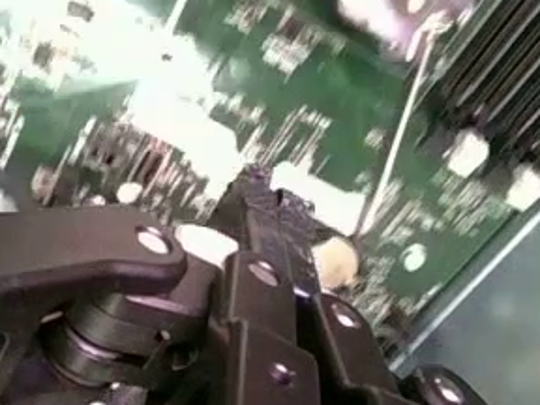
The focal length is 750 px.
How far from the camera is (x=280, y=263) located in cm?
13.6

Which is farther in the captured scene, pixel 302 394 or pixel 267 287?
pixel 267 287

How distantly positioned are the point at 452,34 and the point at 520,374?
0.324 feet

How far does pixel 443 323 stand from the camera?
0.792 ft

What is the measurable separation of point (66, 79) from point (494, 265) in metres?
0.138

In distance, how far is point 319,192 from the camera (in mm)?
228

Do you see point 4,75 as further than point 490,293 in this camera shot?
No

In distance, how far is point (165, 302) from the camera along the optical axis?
11.0 centimetres

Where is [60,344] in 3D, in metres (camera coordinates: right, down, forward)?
(-0.031, 0.021, 0.106)

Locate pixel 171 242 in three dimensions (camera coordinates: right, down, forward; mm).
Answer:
(-16, 6, 117)

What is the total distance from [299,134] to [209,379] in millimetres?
132

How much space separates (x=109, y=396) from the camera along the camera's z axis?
0.114 metres

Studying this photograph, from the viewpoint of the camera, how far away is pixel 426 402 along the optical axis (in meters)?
0.115

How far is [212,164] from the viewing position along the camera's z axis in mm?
222

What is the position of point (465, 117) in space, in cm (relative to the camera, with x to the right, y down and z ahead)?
(5.2, -2.2, 20.9)

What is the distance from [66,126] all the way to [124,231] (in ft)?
0.363

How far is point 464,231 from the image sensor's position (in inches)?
9.33

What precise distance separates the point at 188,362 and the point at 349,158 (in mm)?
121

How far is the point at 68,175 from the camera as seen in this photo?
0.726ft

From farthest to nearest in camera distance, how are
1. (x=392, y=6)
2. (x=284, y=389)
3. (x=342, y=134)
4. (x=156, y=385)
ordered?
(x=342, y=134)
(x=392, y=6)
(x=156, y=385)
(x=284, y=389)

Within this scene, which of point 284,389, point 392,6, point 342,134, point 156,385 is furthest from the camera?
point 342,134

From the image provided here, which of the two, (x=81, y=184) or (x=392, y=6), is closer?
(x=392, y=6)

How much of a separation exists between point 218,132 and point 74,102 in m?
0.042
